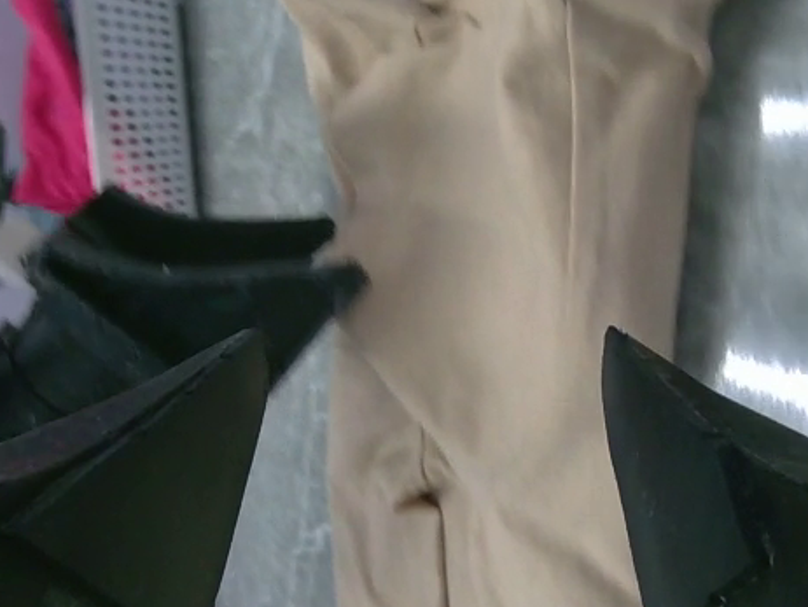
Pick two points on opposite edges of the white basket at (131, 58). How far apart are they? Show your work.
Real span: about 8.2 cm
Endpoints: (80, 66), (180, 51)
Span in pixels = sqrt((180 - 80)^2 + (66 - 51)^2) = 101 px
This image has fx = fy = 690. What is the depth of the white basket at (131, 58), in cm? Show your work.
Depth = focal length * real span / span in pixels = 690 * 8.2 / 101 = 56.0 cm
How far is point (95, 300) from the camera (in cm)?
24.9
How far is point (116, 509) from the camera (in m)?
0.084
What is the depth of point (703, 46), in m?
0.176
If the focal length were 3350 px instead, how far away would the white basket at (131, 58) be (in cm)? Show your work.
Depth = focal length * real span / span in pixels = 3350 * 8.2 / 101 = 272.0 cm
